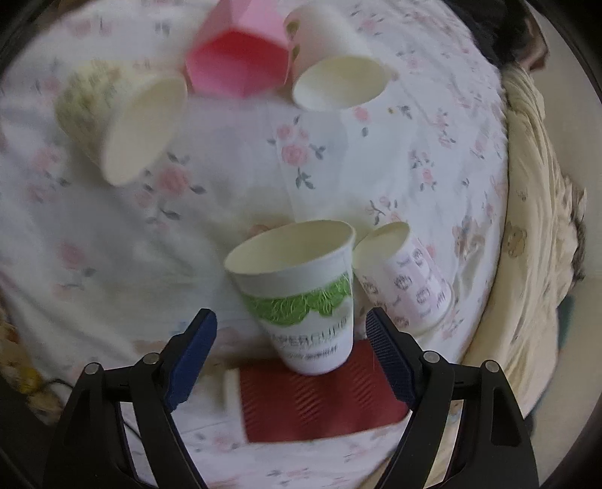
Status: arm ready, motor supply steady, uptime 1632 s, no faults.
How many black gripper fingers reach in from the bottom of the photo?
Two

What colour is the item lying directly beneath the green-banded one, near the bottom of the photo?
Red

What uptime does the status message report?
1632 s

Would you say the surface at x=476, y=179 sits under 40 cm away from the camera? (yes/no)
Yes

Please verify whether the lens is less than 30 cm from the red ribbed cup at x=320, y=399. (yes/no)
Yes

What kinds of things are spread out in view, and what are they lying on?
Cups on a flowered cloth

